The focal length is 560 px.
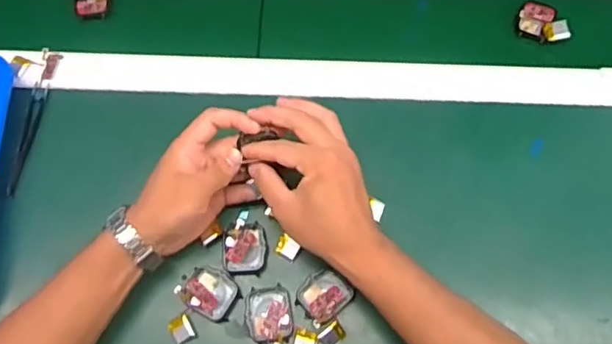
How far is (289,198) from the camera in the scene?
0.434 meters

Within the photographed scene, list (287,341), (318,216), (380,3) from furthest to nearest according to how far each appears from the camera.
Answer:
1. (380,3)
2. (287,341)
3. (318,216)

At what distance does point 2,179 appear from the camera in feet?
1.672

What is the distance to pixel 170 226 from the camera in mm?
452

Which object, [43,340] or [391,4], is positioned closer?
[43,340]

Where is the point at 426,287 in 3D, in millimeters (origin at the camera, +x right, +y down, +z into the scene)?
(89, 86, 414)

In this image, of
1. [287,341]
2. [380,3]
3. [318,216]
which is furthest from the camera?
[380,3]

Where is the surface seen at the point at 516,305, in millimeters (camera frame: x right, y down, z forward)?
(185, 117, 491)

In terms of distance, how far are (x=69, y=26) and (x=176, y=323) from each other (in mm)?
331

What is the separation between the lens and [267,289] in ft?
1.593

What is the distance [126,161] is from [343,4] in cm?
29.6

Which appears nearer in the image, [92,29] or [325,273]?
[325,273]

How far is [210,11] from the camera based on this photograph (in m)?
0.594

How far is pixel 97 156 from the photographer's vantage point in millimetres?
608

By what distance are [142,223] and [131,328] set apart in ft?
0.312

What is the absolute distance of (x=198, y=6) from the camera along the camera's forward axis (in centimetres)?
59.1

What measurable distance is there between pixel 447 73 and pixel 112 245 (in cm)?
36.1

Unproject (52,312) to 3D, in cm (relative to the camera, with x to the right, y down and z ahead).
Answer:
(-19.5, 10.8, 43.2)

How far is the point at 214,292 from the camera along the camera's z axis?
484mm

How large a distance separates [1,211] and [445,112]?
1.393 feet

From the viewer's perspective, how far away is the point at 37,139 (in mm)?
552

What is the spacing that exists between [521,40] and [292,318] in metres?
0.365

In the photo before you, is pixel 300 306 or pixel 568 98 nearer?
pixel 300 306
